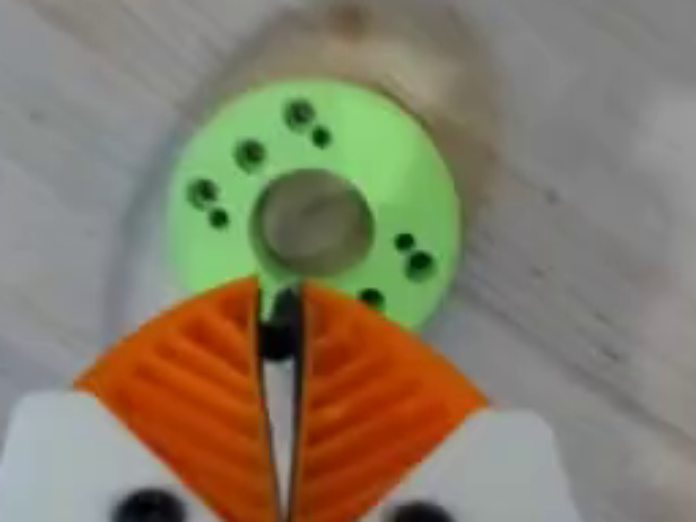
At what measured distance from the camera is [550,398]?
0.334m

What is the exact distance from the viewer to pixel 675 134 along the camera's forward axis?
312mm

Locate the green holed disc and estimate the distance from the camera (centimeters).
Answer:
(308,216), 31.8 centimeters

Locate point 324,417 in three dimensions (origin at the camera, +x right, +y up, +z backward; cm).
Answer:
(-0.4, -2.6, -16.7)

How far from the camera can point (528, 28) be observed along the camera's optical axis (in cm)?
30.6

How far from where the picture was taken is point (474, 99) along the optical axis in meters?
0.312

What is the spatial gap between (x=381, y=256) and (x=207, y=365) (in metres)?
0.138

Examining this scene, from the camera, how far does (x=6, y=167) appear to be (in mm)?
321

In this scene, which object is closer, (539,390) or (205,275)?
(205,275)

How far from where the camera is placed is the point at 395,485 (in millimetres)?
155

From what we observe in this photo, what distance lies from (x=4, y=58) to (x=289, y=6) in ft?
0.308

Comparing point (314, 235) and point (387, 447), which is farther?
point (314, 235)

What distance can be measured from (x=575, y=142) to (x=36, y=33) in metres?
0.172

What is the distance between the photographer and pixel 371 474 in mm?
158

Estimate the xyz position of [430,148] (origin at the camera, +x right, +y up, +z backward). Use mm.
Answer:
(24, 33, -297)

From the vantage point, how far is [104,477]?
0.146 meters

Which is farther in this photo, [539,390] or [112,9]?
[539,390]

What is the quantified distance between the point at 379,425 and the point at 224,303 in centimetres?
3.8
